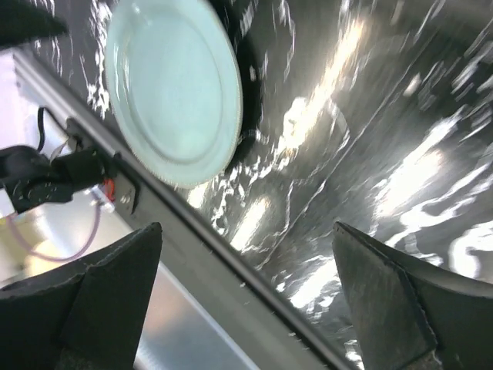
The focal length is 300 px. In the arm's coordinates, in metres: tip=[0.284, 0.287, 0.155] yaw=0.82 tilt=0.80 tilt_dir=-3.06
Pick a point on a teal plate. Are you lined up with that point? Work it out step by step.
Teal plate: pixel (173, 81)
Where the gripper would land if it went straight down: (348, 162)
Error right in the image ≈ -0.207 m
Error up in the image ≈ 0.062 m
Image right, in the arm's axes = (cos(yaw), sin(yaw)) = (cos(0.82), sin(0.82)) = (0.682, 0.731)
Image up, in the arm's axes = (-sin(yaw), cos(yaw)) = (-0.731, 0.682)
Move = error right · image right + error up · image up = -0.207 · (0.682, 0.731) + 0.062 · (-0.731, 0.682) = (-0.186, -0.109) m
New position = tip + move = (0.284, 0.287) + (-0.186, -0.109) = (0.098, 0.178) m
Distance to move = √((-0.186)² + (-0.109)²) = 0.216 m
Lined up (within 0.02 m)? 0.216 ≥ 0.02, so no
